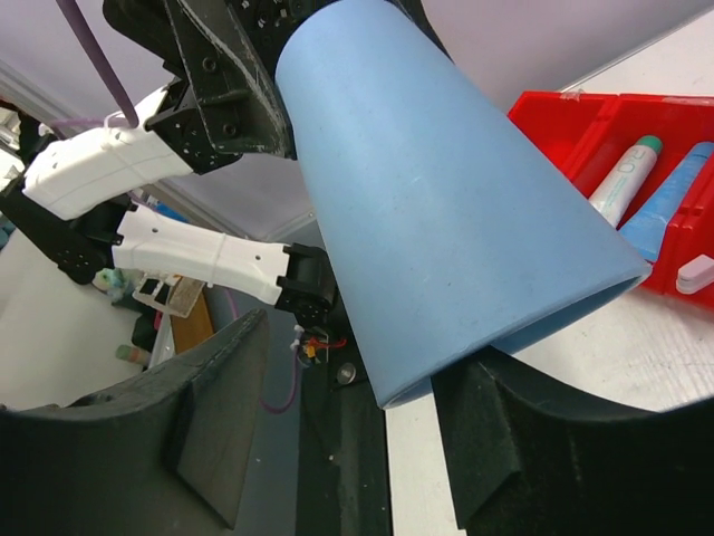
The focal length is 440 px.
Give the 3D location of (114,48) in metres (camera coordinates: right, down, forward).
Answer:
(-0.343, -0.311, 0.620)

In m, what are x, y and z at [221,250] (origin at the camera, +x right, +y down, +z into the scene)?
(-0.159, -0.019, 0.523)

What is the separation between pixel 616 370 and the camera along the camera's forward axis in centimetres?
40.5

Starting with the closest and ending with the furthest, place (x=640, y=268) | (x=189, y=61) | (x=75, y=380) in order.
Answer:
(x=640, y=268)
(x=189, y=61)
(x=75, y=380)

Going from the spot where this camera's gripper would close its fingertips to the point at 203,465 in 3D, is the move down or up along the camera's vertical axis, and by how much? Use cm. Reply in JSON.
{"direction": "down", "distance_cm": 2.0}

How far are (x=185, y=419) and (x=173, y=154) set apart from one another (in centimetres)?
34.6

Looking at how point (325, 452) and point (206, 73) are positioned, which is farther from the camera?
point (325, 452)

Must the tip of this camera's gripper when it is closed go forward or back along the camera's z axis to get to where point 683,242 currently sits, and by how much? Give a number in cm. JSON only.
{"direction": "forward", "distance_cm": 20.7}

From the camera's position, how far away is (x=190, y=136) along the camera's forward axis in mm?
345

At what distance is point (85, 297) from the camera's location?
2190mm

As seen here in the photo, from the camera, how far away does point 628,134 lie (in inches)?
18.75

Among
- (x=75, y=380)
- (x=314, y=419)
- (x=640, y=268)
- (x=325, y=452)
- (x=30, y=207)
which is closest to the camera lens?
(x=640, y=268)

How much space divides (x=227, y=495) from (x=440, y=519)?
40.5cm

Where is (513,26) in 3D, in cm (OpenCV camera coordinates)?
(22.4, -33.9, 61.4)

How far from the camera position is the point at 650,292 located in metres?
0.420

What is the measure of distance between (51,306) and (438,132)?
2425mm

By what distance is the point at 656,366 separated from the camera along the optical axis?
0.386 m

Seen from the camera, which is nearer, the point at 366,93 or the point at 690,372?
the point at 366,93

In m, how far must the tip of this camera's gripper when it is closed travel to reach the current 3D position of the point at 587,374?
0.361

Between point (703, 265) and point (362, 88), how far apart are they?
34.7 centimetres

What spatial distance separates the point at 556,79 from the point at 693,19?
172 millimetres

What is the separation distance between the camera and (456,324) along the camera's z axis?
0.099 meters

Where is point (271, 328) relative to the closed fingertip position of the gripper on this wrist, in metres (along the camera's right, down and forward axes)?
(-0.139, 0.088, 0.604)

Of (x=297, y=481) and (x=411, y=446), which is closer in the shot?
(x=411, y=446)

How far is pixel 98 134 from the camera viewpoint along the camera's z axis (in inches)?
15.31

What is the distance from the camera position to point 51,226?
0.442m

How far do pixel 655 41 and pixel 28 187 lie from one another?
2.467ft
